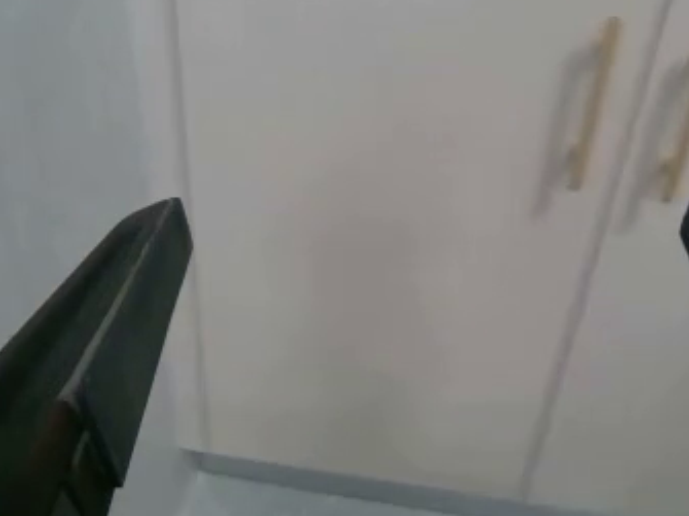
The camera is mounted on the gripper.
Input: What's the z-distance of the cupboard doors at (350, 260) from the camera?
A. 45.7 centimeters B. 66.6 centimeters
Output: B
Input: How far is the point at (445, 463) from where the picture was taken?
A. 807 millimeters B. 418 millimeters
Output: A
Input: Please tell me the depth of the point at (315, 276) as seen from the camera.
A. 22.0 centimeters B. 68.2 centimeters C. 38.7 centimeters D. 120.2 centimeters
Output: B
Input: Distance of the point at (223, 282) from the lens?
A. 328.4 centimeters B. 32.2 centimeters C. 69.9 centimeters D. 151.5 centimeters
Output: C
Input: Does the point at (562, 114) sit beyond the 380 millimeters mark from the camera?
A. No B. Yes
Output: B
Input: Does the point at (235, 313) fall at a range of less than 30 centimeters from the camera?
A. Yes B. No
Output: B
